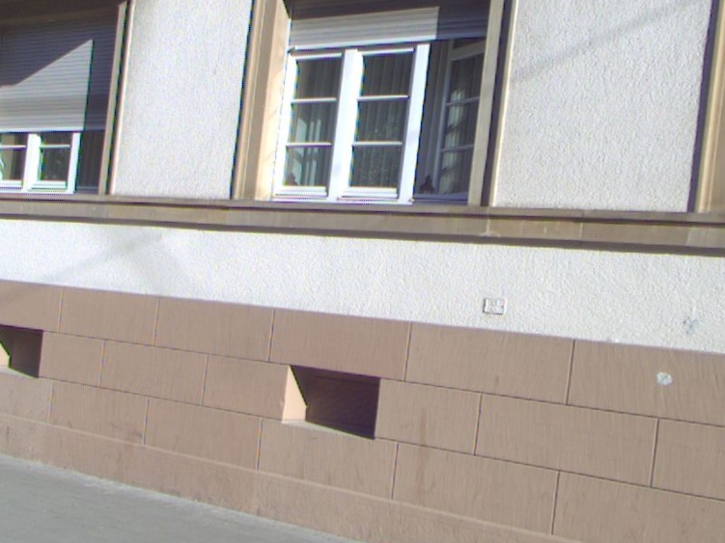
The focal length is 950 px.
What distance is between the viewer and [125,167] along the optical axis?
836 centimetres

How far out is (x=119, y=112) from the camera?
8491 mm

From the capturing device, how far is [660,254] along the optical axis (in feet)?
19.4

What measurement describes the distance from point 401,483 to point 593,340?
1651 mm

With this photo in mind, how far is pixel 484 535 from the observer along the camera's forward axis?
20.4 ft

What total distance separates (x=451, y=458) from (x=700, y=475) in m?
1.64

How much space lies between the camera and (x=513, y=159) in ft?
21.3

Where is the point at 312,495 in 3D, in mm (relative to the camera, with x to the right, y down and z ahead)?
(-378, 1597, 6949)

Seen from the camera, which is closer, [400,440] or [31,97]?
[400,440]

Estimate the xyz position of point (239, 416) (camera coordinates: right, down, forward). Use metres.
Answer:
(-0.97, 1.10, 7.42)

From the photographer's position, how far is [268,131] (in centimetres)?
771

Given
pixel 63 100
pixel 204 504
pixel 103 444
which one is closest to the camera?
pixel 204 504

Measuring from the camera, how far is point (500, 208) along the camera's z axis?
652 cm

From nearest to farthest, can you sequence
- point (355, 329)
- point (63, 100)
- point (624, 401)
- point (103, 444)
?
point (624, 401) → point (355, 329) → point (103, 444) → point (63, 100)

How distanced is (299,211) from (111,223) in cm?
208

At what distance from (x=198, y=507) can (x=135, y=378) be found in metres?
1.30

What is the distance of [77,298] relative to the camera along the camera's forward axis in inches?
334

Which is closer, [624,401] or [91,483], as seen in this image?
[624,401]

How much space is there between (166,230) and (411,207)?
2.22 meters

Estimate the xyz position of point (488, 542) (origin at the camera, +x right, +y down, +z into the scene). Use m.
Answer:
(0.84, 1.73, 6.21)

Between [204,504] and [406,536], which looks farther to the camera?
[204,504]

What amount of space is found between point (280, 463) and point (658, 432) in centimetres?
285

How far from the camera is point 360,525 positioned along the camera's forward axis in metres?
6.73
